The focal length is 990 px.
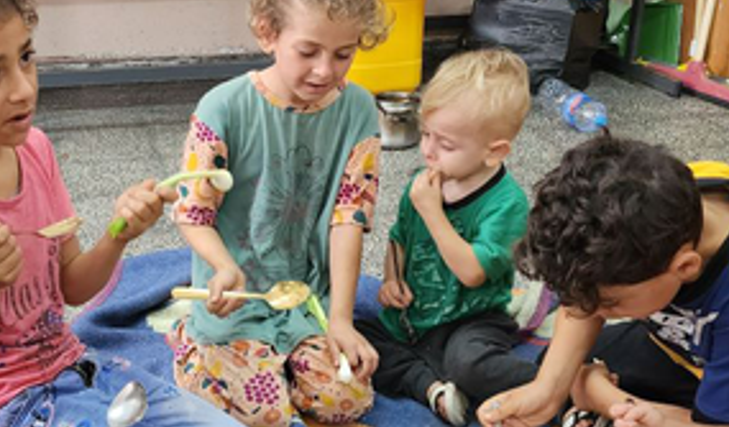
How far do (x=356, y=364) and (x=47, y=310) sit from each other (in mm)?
707

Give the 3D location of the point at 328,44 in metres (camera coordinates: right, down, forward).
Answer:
(-0.08, -0.35, 2.09)

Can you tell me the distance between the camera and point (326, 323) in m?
2.16

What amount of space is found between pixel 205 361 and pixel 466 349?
60cm

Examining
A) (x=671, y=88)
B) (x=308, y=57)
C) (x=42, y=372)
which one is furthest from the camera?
(x=671, y=88)

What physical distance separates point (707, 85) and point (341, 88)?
2.87m

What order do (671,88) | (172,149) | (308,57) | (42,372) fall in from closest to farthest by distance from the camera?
(42,372) < (308,57) < (172,149) < (671,88)

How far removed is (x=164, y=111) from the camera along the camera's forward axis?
442cm

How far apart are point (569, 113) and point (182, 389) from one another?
2616mm

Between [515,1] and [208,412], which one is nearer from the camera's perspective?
[208,412]

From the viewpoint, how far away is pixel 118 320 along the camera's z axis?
2.63 meters

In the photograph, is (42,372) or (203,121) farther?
(203,121)

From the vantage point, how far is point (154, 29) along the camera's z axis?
4893 millimetres

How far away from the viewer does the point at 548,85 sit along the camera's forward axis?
4.60 meters

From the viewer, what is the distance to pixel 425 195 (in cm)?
227

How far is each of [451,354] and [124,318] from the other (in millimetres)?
907

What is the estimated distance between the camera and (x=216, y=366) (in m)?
2.13

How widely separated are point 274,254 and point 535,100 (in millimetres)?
2547

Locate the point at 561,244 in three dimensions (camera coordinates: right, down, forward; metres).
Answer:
(0.31, 0.05, 1.64)

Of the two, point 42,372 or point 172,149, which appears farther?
point 172,149

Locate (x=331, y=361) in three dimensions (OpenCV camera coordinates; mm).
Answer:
(-76, 332, 2219)

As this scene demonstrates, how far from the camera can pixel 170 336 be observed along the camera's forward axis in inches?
91.9

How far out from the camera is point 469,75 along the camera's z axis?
7.37 ft
